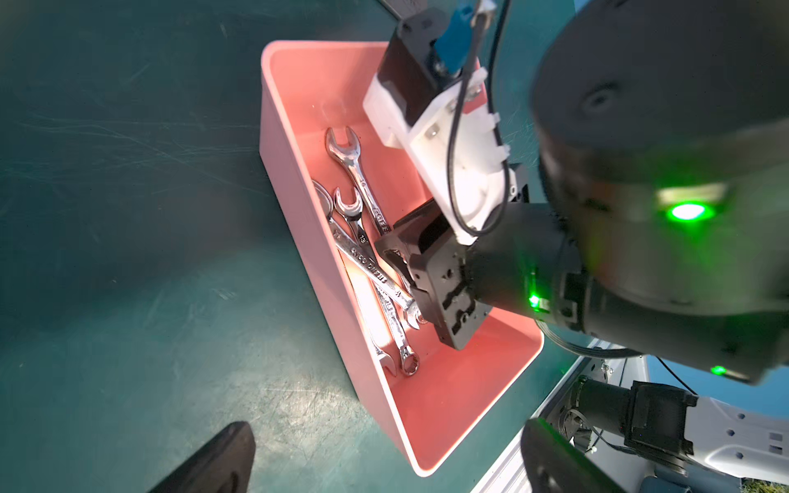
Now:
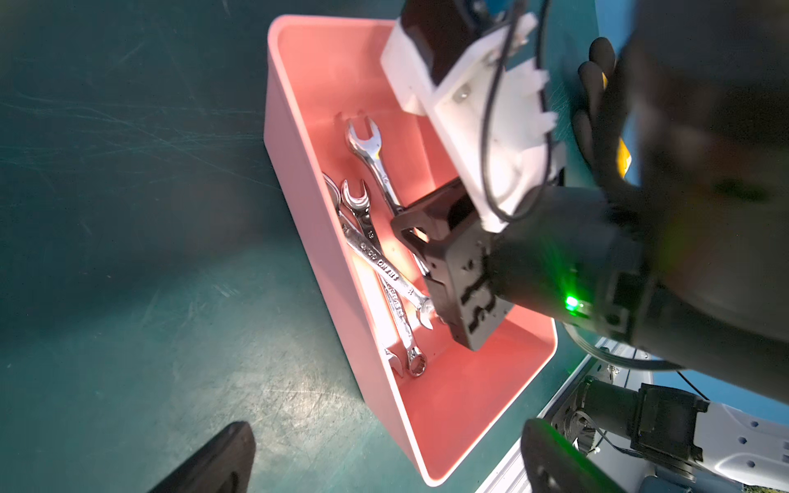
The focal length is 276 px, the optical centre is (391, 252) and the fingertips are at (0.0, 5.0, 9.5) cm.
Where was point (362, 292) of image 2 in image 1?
[353, 294]
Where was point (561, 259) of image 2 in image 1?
[523, 264]
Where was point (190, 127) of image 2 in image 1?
[191, 141]
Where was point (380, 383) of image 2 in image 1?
[371, 377]
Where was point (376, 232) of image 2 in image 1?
[367, 236]
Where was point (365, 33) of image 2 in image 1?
[351, 54]
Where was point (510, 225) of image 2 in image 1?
[480, 238]
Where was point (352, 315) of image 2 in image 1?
[345, 316]
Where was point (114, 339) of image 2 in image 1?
[119, 339]
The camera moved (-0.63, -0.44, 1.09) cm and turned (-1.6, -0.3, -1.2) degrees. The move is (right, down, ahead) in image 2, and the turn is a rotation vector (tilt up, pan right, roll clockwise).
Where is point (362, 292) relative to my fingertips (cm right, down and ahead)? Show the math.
Same point in image 1: (353, 294)
Lens distortion: small
With the camera's turn undone = (353, 294) rotated by (1.6, 0.3, 1.2) degrees = (354, 285)
Disparity in x = 354 - 362 = -8 px, too small to triangulate
Depth by eye ≈ 13.0 cm
Right of the camera ≈ -1.4 cm
Down from the camera ≈ 1.7 cm
Offset = (right, down, depth) - fingertips = (-1.4, 1.7, 13.0) - (0.0, 5.0, 9.5) = (-1.4, -3.3, 3.5) cm
Between the fingers? no
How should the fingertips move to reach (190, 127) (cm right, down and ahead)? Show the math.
Same point in image 1: (191, 141)
Lens distortion: small
With the camera's turn undone = (191, 141) rotated by (1.6, 0.3, 1.2) degrees = (193, 128)
Disparity in x = 193 - 190 = 3 px, too small to triangulate
Depth by eye ≈ 15.9 cm
Right of the camera ≈ -11.6 cm
Down from the camera ≈ -6.8 cm
Offset = (right, down, depth) - fingertips = (-11.6, -6.8, 15.9) - (0.0, 5.0, 9.5) = (-11.6, -11.8, 6.4) cm
Between the fingers? no
